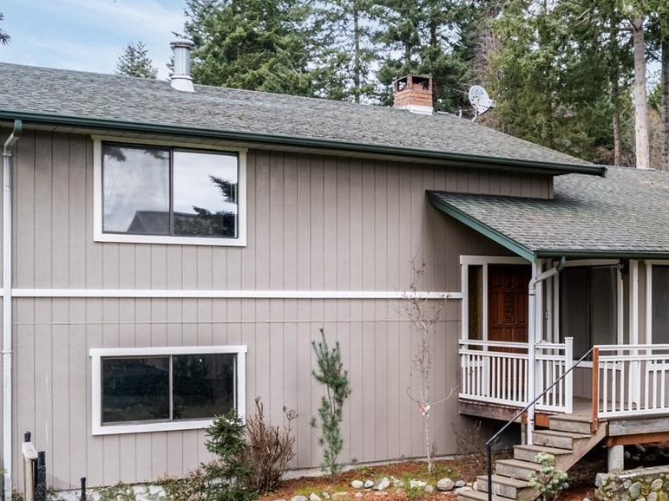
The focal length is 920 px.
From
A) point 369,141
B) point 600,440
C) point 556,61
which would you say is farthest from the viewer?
point 556,61

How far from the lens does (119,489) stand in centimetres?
1122

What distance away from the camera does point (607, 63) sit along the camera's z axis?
1035 inches

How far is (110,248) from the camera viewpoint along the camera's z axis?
454 inches

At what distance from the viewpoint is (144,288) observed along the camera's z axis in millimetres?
11628

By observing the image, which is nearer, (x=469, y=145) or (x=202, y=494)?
(x=202, y=494)

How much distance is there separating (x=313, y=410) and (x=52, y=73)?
607 cm

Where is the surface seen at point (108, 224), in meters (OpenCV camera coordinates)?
(-2.58, -0.29, 11.56)

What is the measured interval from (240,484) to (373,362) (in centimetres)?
267

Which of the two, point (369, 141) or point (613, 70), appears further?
point (613, 70)

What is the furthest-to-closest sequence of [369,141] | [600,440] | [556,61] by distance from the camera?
[556,61] → [369,141] → [600,440]

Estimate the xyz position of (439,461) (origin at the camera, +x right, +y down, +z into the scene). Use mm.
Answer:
(1465, 2967, 12695)

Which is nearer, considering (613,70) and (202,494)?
(202,494)

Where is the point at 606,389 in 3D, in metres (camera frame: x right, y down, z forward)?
(3.30, 1.70, 10.75)

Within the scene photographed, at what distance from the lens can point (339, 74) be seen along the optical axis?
113 ft

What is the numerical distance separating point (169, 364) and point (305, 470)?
2.22 m

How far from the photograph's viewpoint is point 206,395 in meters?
11.8

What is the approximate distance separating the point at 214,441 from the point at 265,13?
2733 centimetres

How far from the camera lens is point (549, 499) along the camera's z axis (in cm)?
1012

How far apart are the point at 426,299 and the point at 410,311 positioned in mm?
305

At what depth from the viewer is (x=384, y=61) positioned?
3372cm

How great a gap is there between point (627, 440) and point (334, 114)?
21.8ft

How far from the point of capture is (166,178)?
1179cm
